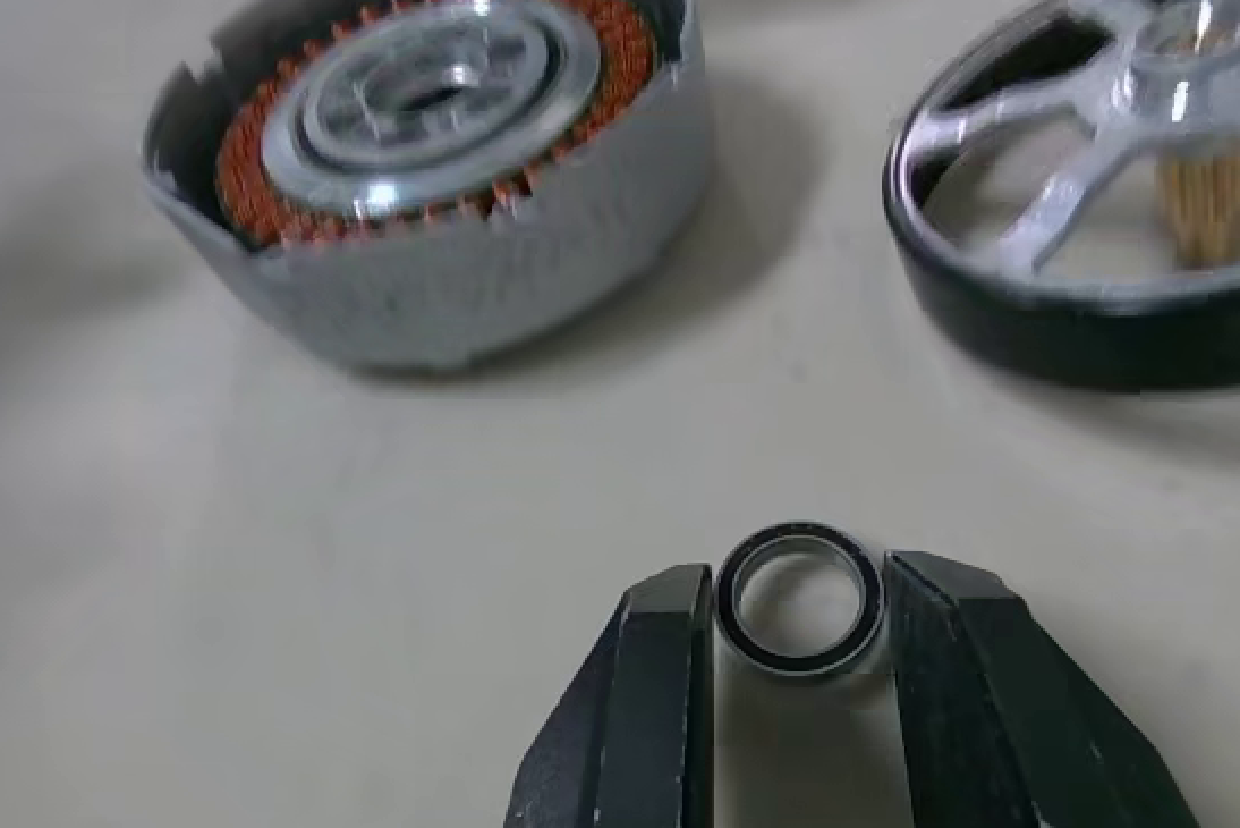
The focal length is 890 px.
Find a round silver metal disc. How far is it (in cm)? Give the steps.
Position in the image: (425, 107)
Endpoints: (268, 170), (597, 38)
Span in pixels = √((597 − 268)² + (170 − 38)²) = 354 px
Physical span ≈ 6.0 cm
Distance from the camera = focal length × physical span / span in pixels = 890 × 6.0 / 354 = 15.1 cm
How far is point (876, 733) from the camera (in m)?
0.104
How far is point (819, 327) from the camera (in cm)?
13.9
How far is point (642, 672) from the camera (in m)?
0.076
